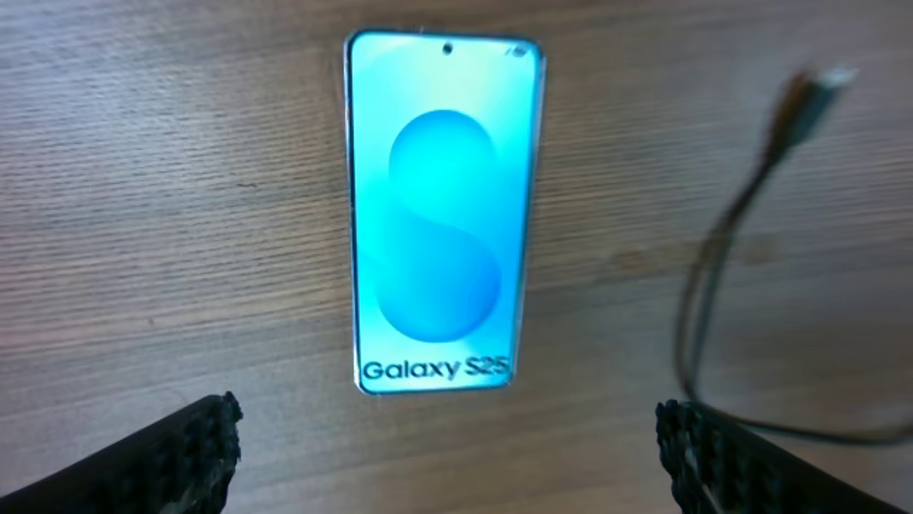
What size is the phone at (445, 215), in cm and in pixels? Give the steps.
Physical span ≈ 14.2 cm
Edges: (445, 34), (445, 389)
Span in pixels = 389 - 34 = 355 px
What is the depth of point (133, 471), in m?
0.068
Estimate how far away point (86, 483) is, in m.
0.061
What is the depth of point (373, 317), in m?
0.189
